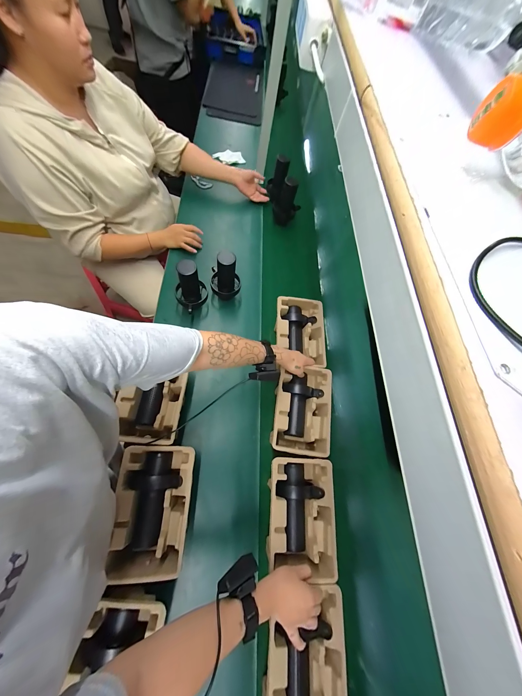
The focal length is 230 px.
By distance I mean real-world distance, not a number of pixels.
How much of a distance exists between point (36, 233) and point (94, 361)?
77.24 inches

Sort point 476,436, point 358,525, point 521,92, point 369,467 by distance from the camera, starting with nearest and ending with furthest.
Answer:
point 476,436, point 521,92, point 358,525, point 369,467

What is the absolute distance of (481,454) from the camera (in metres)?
0.10

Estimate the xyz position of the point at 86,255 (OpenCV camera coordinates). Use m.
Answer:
(-0.560, -0.296, 0.736)

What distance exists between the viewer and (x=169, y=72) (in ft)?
3.45

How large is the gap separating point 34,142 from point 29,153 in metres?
0.03

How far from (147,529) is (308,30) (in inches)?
34.21

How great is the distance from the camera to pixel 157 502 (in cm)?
48.6

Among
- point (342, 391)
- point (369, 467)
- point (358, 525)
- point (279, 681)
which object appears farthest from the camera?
point (342, 391)

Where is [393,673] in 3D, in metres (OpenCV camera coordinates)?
(0.380, 0.935, 0.658)

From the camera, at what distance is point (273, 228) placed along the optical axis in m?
1.03

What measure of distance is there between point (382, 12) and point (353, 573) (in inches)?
57.19

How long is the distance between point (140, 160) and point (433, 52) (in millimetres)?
801

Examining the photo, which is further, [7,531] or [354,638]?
[354,638]

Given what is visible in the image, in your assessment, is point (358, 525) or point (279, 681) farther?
point (358, 525)

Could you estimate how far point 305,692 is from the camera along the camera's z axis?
416 millimetres

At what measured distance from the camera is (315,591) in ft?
1.45

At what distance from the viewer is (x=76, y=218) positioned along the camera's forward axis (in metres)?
0.66

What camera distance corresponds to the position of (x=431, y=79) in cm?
32.1

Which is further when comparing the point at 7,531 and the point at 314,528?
the point at 314,528

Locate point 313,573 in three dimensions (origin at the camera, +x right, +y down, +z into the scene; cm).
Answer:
(11.0, 47.1, 47.9)

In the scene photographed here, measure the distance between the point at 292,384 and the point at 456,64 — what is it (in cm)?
59.7

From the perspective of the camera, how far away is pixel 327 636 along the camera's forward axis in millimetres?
435
